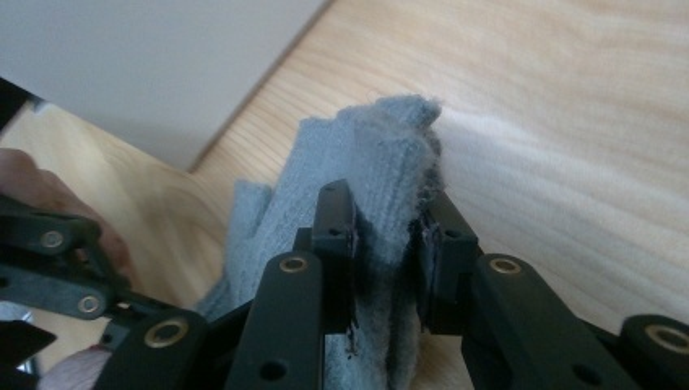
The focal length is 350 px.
the surface at (88, 275) depth: 101 mm.
the surface at (307, 56) depth: 214 mm.
the surface at (402, 221) depth: 85 mm.
